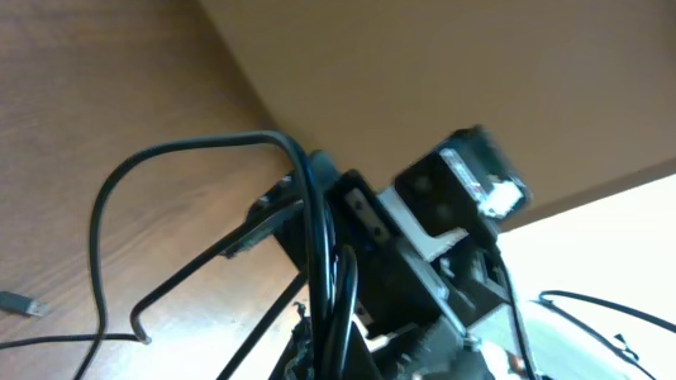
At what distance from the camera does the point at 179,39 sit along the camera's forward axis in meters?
0.782

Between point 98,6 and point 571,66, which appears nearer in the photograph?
point 98,6

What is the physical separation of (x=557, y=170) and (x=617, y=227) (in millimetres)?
2240

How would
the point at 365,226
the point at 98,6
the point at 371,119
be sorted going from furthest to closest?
the point at 371,119 > the point at 98,6 > the point at 365,226

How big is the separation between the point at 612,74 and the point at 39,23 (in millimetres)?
916

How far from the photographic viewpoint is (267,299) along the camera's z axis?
684 mm

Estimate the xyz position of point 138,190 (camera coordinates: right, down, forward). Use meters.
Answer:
(-0.269, 0.001, 0.551)

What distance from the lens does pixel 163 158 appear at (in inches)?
24.30

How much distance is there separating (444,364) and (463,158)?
0.122 m

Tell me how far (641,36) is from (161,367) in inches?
35.85

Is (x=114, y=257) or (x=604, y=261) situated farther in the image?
(x=604, y=261)

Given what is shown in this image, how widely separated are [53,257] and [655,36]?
0.956 m

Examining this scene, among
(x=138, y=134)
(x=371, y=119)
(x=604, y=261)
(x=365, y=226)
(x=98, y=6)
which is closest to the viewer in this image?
(x=365, y=226)

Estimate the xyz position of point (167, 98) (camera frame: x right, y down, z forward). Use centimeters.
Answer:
(-28.3, -15.2, 68.1)

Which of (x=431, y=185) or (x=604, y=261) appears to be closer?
(x=431, y=185)

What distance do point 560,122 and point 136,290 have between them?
790mm

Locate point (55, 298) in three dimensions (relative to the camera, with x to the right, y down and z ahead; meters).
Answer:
(-0.284, 0.109, 0.406)

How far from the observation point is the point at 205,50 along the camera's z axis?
848 mm

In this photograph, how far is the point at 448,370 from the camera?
9.58 inches

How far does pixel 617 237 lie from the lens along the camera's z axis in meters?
2.636

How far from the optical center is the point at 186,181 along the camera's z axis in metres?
0.636

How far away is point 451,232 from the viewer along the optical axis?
0.225 meters

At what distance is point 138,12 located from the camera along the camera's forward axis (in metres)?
0.714
